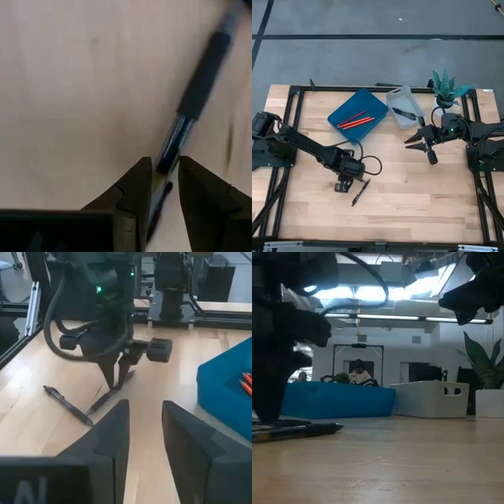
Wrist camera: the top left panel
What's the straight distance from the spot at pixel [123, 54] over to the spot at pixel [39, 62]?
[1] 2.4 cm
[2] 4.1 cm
[2]
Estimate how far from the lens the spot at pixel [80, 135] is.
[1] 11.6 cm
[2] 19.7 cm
[1]
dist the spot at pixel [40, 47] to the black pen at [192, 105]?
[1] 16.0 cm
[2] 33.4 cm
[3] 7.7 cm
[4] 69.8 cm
[3]
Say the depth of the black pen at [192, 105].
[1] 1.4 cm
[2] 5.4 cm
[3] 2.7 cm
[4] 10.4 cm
[4]
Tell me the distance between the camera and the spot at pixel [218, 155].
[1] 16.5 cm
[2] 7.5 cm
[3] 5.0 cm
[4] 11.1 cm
[4]
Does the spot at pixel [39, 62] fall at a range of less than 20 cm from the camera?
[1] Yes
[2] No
[1]
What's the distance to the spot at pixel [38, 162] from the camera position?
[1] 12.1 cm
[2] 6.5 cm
[1]
